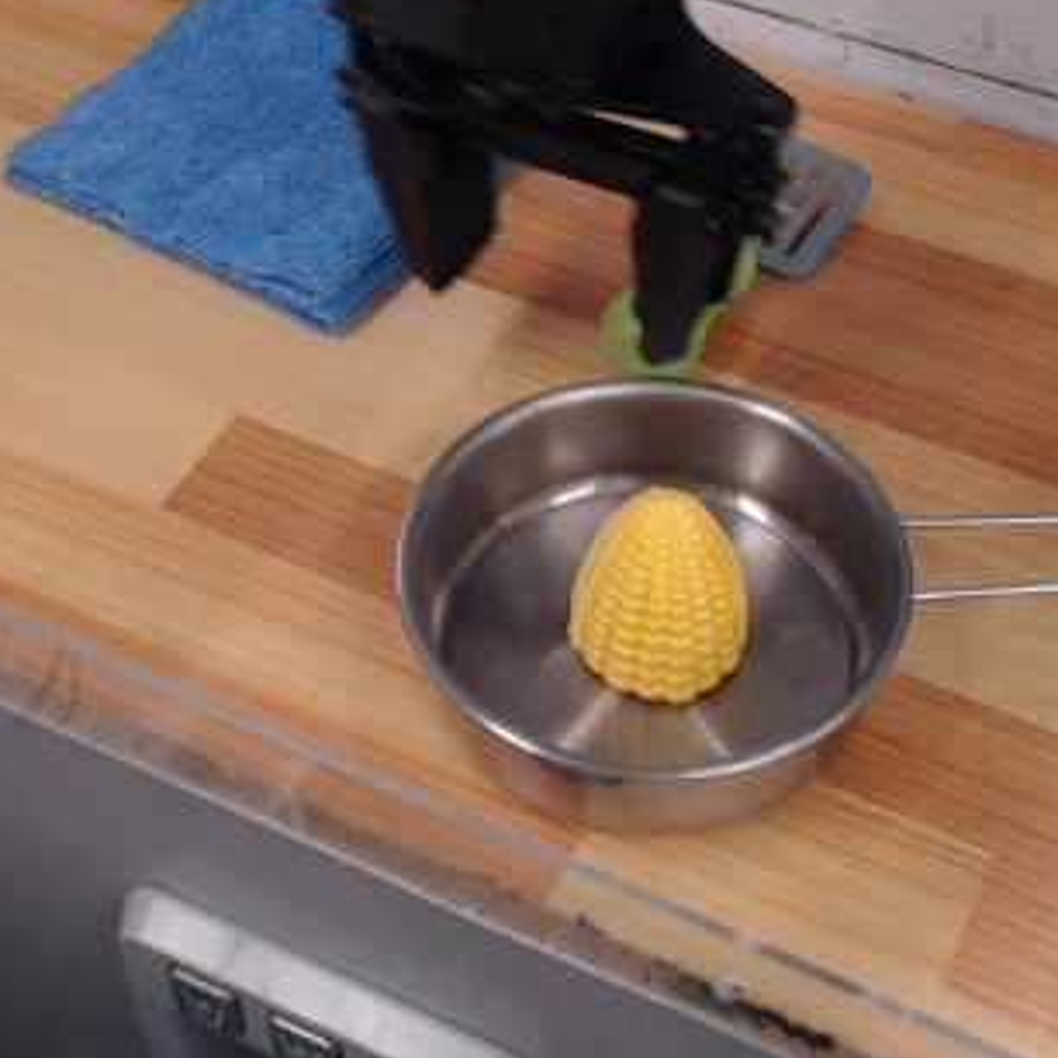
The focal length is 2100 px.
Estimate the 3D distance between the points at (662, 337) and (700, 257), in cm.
2.8
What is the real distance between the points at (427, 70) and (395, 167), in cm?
2.1
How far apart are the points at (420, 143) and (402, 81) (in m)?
0.01
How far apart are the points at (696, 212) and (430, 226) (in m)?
0.07
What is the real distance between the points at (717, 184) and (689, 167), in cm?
0.6
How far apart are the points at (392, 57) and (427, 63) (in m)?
0.007
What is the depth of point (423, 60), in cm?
43.2
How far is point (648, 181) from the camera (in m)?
0.41
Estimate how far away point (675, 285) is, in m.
0.42
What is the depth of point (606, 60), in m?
0.41
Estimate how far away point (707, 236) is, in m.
0.41
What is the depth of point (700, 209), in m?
0.40
